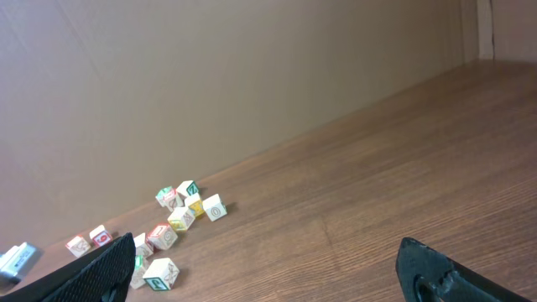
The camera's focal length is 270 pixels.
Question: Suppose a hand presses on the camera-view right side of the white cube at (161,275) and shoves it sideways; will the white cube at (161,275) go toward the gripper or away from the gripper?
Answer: away from the gripper

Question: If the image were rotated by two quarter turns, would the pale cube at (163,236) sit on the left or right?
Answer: right

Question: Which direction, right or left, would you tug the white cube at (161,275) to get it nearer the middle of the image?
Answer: right

